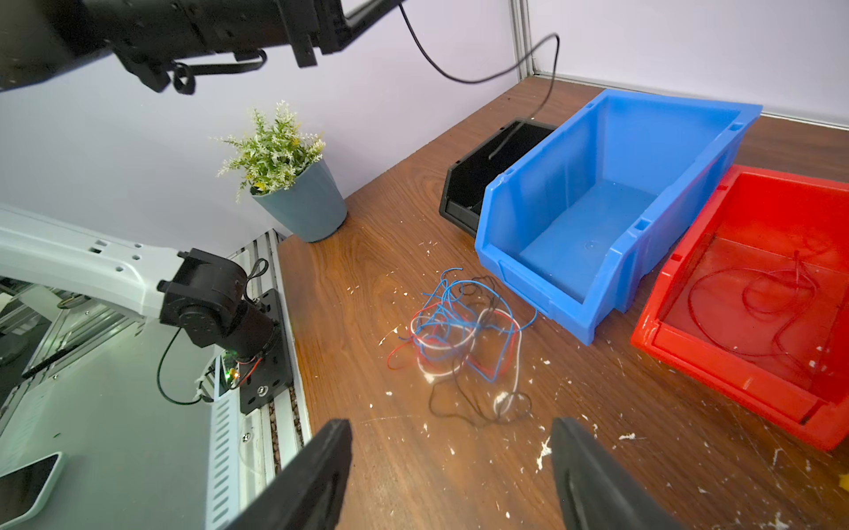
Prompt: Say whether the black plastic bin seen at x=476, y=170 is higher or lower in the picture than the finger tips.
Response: higher

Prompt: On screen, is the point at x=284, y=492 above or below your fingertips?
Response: below

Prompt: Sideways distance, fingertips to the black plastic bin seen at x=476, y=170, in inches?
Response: right: 2.2 inches

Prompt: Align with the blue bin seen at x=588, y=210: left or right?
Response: right

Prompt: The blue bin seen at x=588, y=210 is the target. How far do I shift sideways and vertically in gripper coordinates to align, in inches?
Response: right: 8.1 inches / down: 1.3 inches

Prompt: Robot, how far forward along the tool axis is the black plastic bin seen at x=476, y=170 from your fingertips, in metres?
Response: 0.420 metres

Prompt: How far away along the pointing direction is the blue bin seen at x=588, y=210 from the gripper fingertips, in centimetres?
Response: 34.1 centimetres

